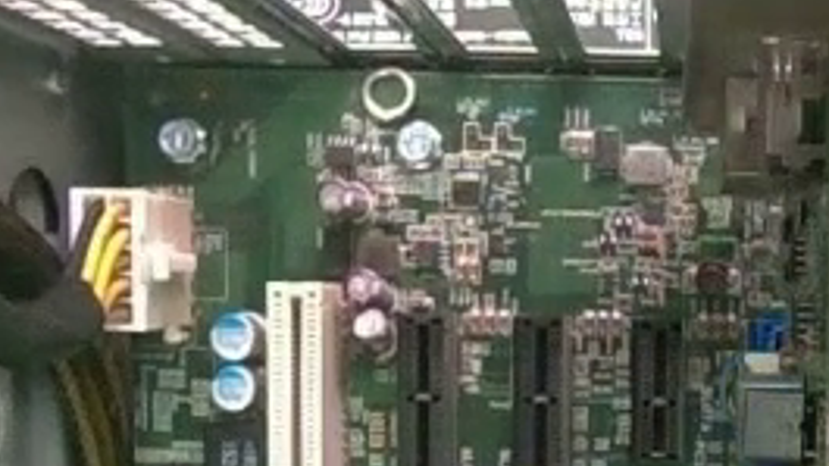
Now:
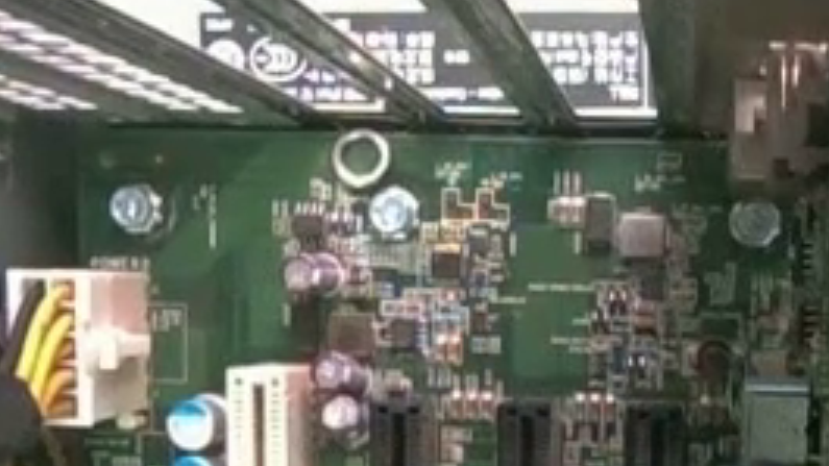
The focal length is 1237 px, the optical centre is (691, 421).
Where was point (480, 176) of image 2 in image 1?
[497, 111]
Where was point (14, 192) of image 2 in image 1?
[71, 123]
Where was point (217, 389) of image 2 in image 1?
[256, 306]
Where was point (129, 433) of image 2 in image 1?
[174, 347]
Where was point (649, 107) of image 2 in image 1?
[652, 48]
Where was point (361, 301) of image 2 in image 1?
[388, 226]
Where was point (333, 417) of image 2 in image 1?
[363, 327]
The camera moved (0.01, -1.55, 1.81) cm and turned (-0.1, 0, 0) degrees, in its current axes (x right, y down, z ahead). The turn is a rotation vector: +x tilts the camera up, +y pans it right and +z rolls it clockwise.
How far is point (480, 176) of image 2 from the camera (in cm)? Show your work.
Match in image 1: (497, 111)
Lens distortion: small
With the camera's turn undone = (497, 111) rotated by (0.1, 0, 0) degrees = (497, 109)
Parallax in y = 109 − 176 = -67 px
Pixels from centre = 109 − 421 = -312 px
Depth = (focal length × move down − pixels from centre × move ahead) ÷ parallax = (1237 × (-1.55) − (-312) × 1.81) ÷ (-67) = (-1917.35 − (-564.72)) ÷ (-67) = -1352.63 ÷ (-67) = 20.2 cm
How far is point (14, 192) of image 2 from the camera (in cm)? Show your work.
Match in image 1: (71, 123)
Lens distortion: too large to triangulate
Estimated depth ≈ 19.2 cm
